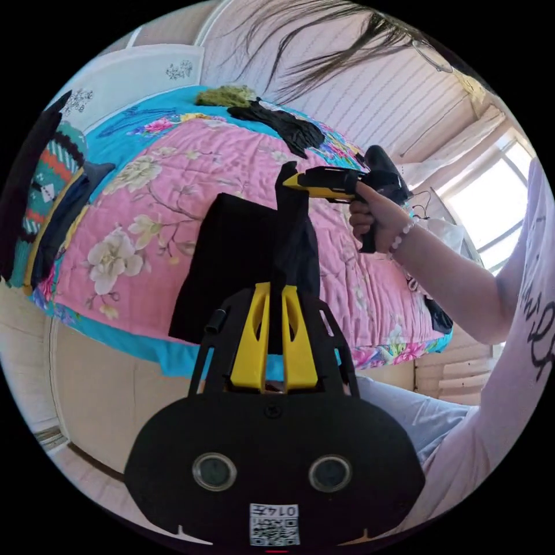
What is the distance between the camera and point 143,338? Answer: 9.2 inches
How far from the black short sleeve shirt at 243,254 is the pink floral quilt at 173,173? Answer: 13.1 inches
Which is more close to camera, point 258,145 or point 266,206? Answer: point 266,206
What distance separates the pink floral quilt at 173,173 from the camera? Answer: 13.3 inches
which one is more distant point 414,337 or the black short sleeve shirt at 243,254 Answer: point 414,337
